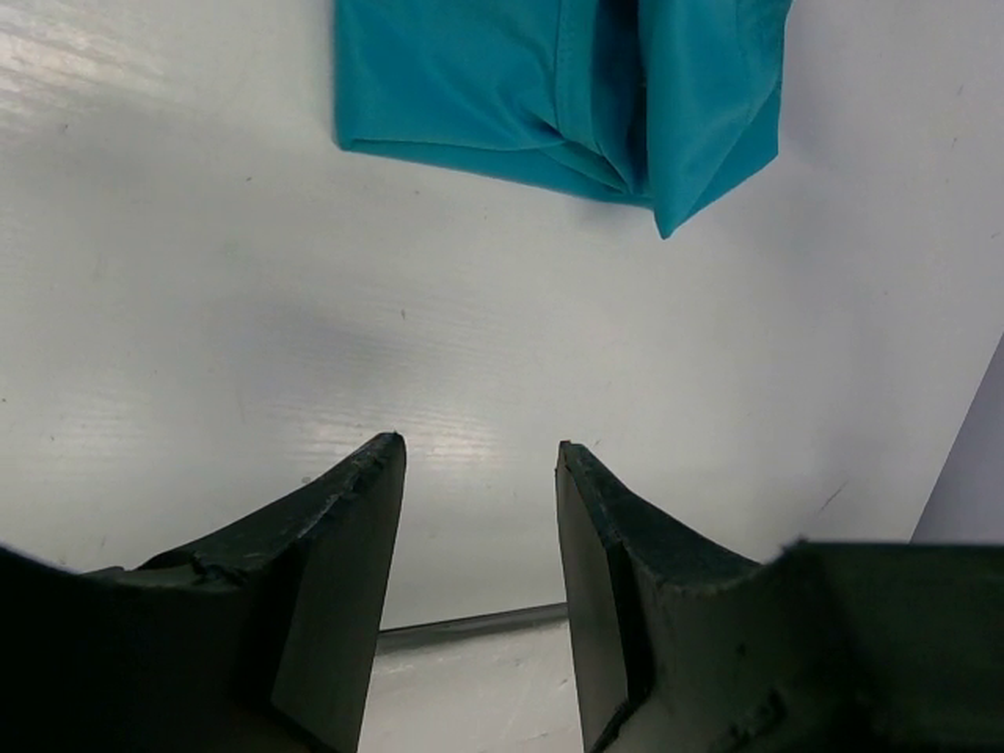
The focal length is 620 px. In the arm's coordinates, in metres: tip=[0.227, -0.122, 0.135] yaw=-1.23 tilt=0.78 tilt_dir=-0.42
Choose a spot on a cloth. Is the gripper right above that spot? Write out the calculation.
Cloth: at (643, 102)
Where the gripper would land: (314, 333)
Gap right in the image ~ 0.148 m
Gap up in the image ~ 0.091 m
Image right, in the arm's axes = (cos(yaw), sin(yaw)) = (cos(-1.23), sin(-1.23)) = (0.334, -0.942)
Image up, in the arm's axes = (-sin(yaw), cos(yaw)) = (0.942, 0.334)
Move = gap right * image right + gap up * image up = 0.148 * (0.334, -0.942) + 0.091 * (0.942, 0.334) = (0.135, -0.109) m
New position = tip + move = (0.227, -0.122) + (0.135, -0.109) = (0.362, -0.231) m
Distance to move = sqrt(0.135**2 + (-0.109)**2) = 0.174 m
Lined up (within 0.02 m)? 0.174 >= 0.02, so no
